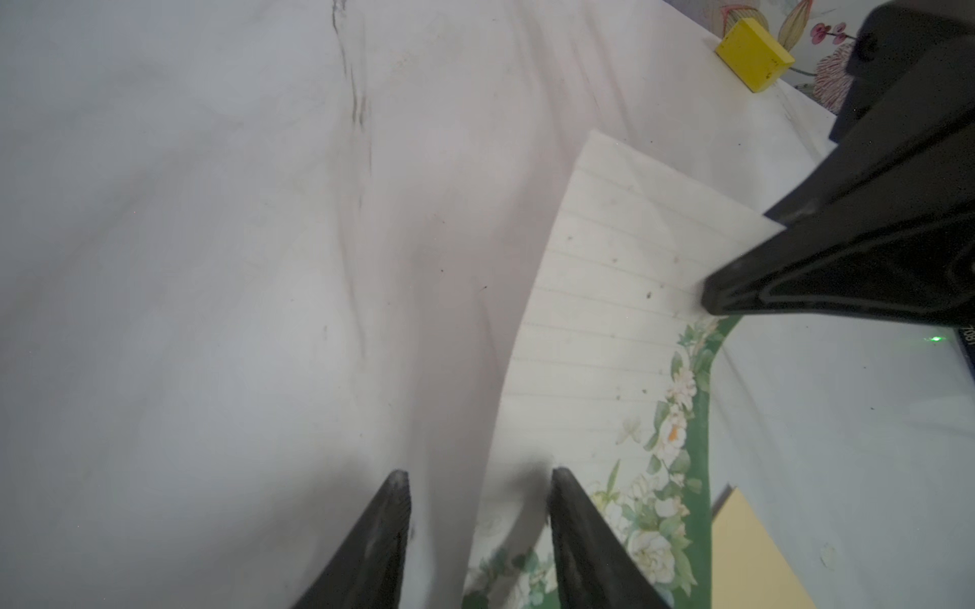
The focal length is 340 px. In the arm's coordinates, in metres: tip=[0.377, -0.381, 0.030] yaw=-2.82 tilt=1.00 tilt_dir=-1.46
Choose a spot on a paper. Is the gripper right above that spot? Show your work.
Paper: at (607, 315)
Where the gripper would land: (465, 490)
Offset right in the picture ≈ 0.029 m
Offset up in the picture ≈ 0.042 m
Picture right, in the arm's axes = (cos(yaw), sin(yaw)) = (cos(-2.82), sin(-2.82)) = (-0.949, -0.316)
Picture up, in the arm's axes = (-sin(yaw), cos(yaw)) = (0.316, -0.949)
Move = offset right * picture right + offset up * picture up = 0.029 * (-0.949, -0.316) + 0.042 * (0.316, -0.949) = (-0.014, -0.049) m
Goal = tip + move = (0.377, -0.381) + (-0.014, -0.049) = (0.363, -0.430) m
Length of the move = sqrt((-0.014)^2 + (-0.049)^2) = 0.051 m
Lined up (within 0.02 m)? 0.051 >= 0.02, so no
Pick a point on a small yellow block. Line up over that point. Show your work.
Small yellow block: at (754, 52)
Where the gripper would land: (465, 490)
Offset right in the picture ≈ 0.276 m
Offset up in the picture ≈ 0.352 m
Picture right, in the arm's axes = (cos(yaw), sin(yaw)) = (cos(-2.82), sin(-2.82)) = (-0.949, -0.316)
Picture up, in the arm's axes = (-sin(yaw), cos(yaw)) = (0.316, -0.949)
Move = offset right * picture right + offset up * picture up = 0.276 * (-0.949, -0.316) + 0.352 * (0.316, -0.949) = (-0.151, -0.421) m
Goal = tip + move = (0.377, -0.381) + (-0.151, -0.421) = (0.226, -0.802) m
Length of the move = sqrt((-0.151)^2 + (-0.421)^2) = 0.447 m
Lined up already (within 0.02 m)? 0.447 >= 0.02, so no
